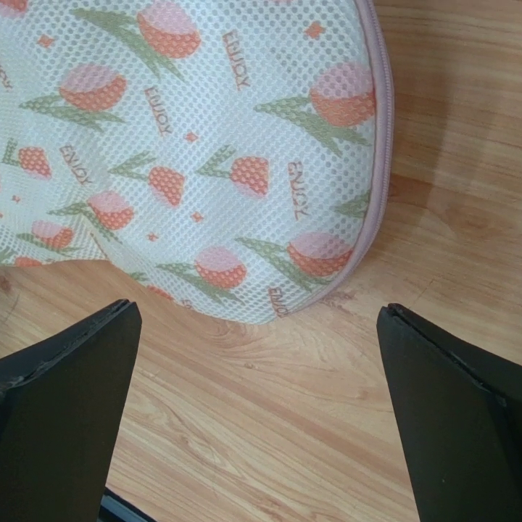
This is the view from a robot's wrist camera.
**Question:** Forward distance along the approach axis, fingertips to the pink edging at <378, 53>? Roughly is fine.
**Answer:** 8cm

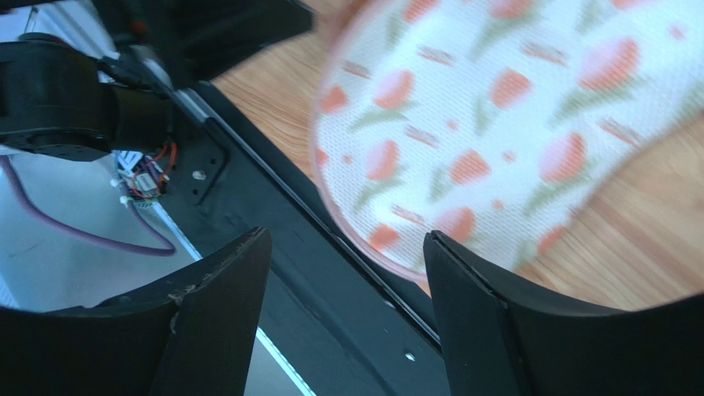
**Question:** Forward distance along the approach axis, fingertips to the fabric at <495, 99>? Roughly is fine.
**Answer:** 9cm

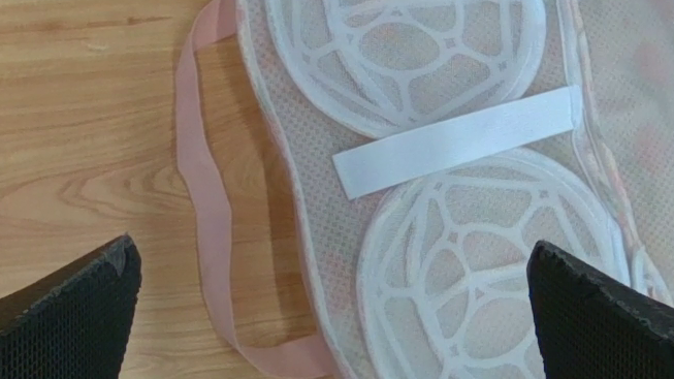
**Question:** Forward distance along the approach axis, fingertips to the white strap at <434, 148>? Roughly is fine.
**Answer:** 14cm

